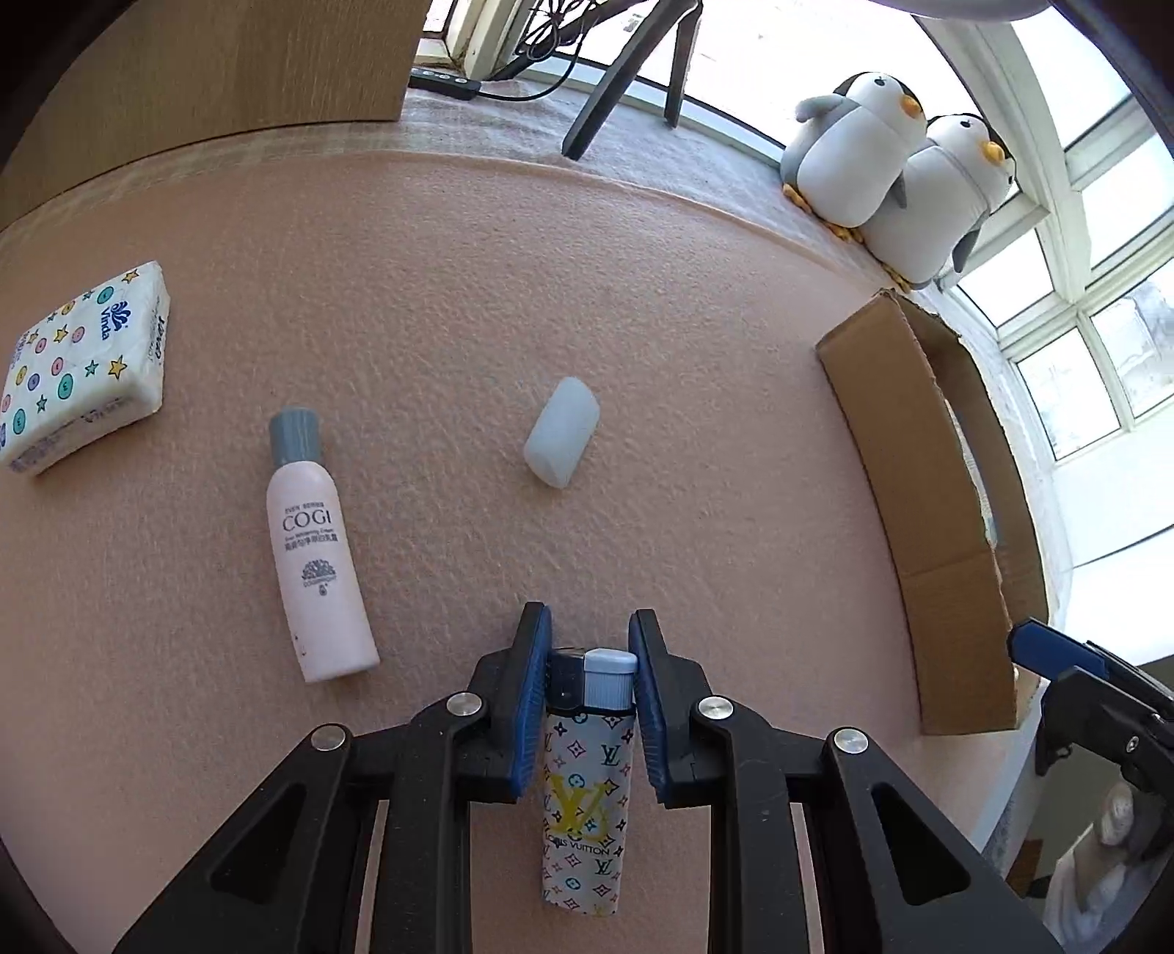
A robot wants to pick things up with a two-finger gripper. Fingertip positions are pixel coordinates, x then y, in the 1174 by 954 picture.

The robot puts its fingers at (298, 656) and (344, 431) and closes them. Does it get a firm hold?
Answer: No

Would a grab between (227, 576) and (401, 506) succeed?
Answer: Yes

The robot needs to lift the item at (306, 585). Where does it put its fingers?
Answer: [[242, 561], [386, 523]]

